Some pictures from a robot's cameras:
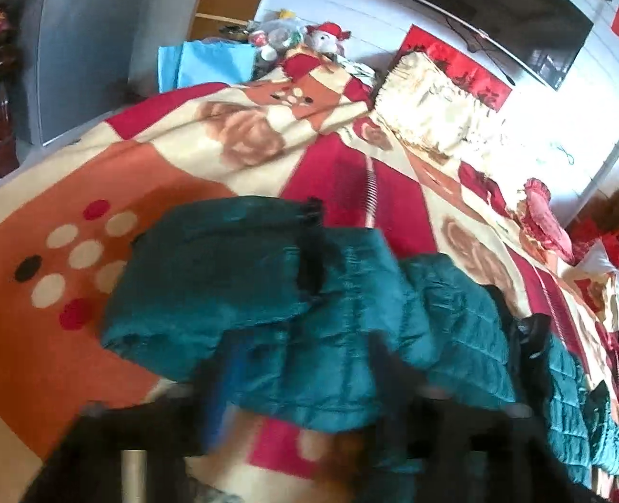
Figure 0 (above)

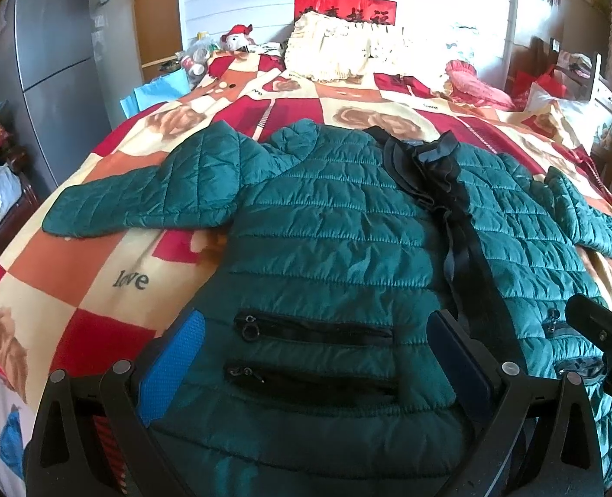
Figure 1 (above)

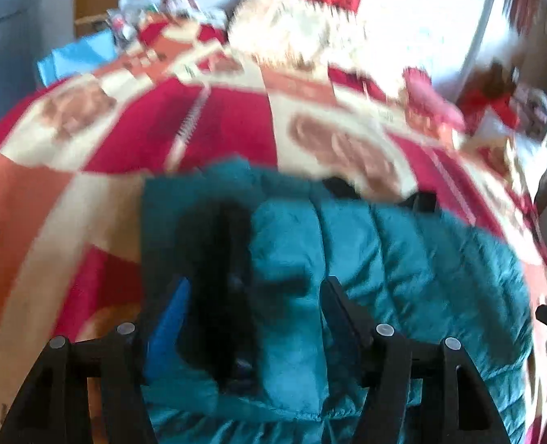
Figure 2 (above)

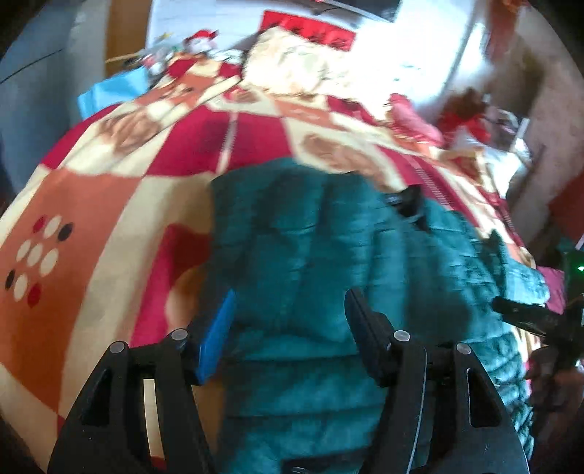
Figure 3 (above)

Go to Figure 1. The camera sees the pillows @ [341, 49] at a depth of 875 mm.
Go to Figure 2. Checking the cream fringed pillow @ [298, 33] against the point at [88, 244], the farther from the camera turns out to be the cream fringed pillow @ [298, 33].
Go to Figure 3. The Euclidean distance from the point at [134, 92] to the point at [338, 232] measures 912 mm.
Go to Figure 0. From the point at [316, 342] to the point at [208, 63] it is 860 mm.
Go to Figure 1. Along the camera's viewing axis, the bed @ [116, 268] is 254 mm out.
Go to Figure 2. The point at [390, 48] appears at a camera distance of 807 mm.
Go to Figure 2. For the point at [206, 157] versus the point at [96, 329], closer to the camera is the point at [96, 329].
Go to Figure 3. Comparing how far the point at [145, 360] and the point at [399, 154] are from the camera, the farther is the point at [399, 154].
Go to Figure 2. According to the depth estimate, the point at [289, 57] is 756 mm from the camera.
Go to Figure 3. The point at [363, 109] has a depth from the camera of 853 mm.
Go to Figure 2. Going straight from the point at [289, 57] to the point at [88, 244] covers 869 mm.
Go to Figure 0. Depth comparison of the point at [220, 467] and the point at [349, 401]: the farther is the point at [349, 401].
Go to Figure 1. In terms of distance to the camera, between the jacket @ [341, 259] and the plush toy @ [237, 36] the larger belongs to the plush toy.
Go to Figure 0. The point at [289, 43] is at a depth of 824 mm.
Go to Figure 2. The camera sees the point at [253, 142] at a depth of 338 mm.
